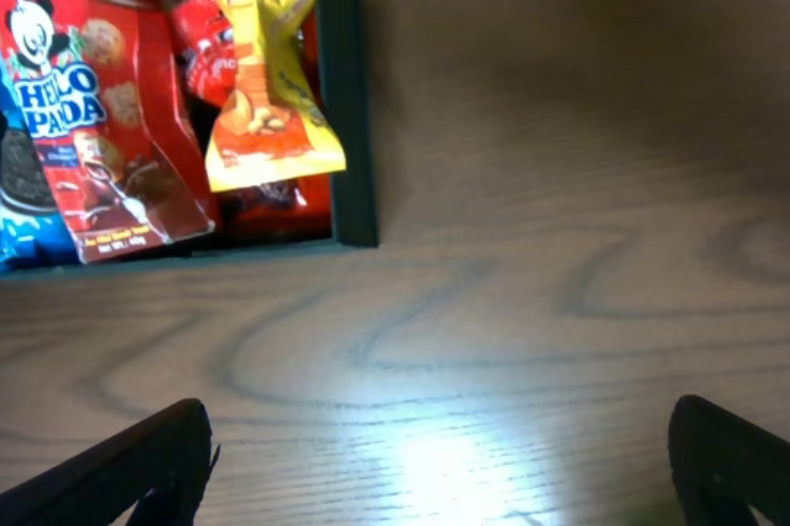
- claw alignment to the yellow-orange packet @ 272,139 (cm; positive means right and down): -7.1, -3.3
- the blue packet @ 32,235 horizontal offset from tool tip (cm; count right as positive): -20.1
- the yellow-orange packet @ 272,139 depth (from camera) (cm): 20.8
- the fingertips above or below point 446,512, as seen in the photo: above
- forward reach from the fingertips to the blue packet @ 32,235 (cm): 14.5
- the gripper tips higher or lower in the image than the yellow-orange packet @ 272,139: lower
